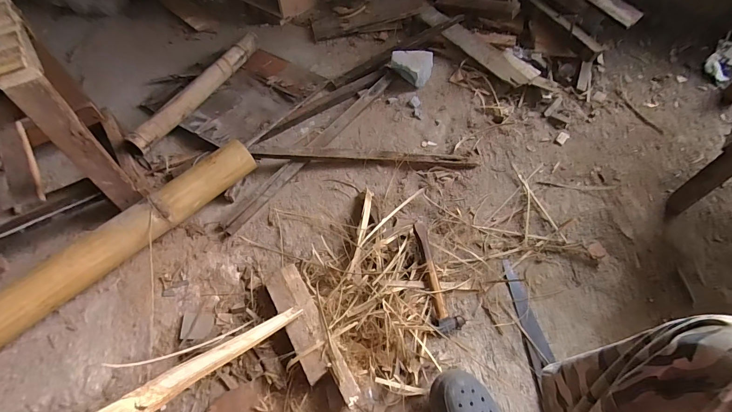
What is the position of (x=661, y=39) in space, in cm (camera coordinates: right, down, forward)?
(100.1, -56.2, 114.5)

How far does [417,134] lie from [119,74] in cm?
106.5

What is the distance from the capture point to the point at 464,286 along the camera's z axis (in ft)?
2.583

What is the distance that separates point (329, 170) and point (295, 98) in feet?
0.960

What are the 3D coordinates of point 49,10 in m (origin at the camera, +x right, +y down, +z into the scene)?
(-1.335, -0.825, 1.425)

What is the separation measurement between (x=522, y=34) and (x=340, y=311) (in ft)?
3.751

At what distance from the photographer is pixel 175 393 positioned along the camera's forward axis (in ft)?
0.996

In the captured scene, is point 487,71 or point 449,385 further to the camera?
point 487,71

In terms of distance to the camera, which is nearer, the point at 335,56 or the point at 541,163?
the point at 541,163

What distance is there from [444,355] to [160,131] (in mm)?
937

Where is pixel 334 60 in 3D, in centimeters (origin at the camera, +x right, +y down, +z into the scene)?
(-11.1, -51.2, 119.0)

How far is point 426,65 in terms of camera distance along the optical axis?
1070 mm

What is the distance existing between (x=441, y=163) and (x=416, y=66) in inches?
12.34

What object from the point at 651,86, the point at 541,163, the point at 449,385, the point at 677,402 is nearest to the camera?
the point at 677,402

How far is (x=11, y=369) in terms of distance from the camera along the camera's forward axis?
27.12 inches

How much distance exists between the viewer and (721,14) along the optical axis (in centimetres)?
108.5

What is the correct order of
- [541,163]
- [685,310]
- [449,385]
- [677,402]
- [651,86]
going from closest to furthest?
[677,402] → [449,385] → [685,310] → [541,163] → [651,86]

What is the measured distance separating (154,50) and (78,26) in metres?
0.423

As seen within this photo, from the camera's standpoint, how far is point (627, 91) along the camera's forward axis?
3.537ft

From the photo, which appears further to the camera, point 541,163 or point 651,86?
point 651,86

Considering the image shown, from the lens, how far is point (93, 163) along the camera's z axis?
74.2cm

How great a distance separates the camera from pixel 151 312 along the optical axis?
74.4 centimetres

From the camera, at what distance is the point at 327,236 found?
2.830 feet
